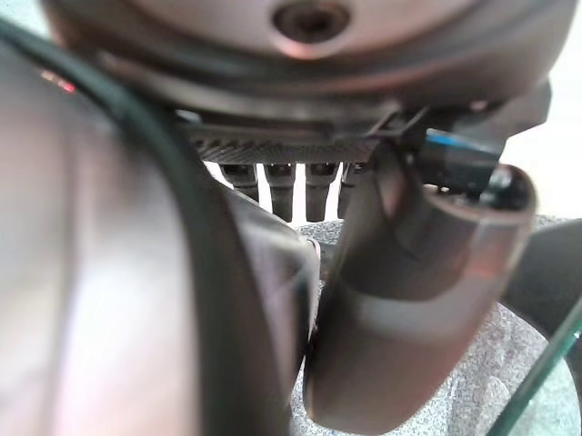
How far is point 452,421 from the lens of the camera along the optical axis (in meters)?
0.50

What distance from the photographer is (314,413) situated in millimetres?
89

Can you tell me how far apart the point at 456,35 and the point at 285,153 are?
0.158ft

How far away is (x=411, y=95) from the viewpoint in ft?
0.17

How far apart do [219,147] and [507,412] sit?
0.25 metres

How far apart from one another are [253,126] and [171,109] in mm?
18

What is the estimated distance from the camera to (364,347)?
69mm

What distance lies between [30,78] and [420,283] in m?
0.10

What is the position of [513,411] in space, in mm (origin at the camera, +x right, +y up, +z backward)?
(144, -123, -187)

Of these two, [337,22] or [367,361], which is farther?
[367,361]

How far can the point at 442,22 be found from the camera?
41 millimetres

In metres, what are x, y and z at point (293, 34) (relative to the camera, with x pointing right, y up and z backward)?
(-0.002, 0.031, -0.043)

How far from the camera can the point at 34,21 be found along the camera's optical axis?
15.7cm

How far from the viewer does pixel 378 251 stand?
2.44 inches

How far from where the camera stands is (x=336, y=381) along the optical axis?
79 millimetres

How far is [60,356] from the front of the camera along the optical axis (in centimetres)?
5.9

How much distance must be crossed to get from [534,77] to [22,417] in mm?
121

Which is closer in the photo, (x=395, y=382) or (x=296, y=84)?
(x=296, y=84)

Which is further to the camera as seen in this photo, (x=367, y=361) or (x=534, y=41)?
(x=367, y=361)

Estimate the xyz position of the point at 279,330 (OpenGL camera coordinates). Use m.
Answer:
(-0.006, -0.026, -0.071)

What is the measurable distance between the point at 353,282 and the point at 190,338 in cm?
3.8
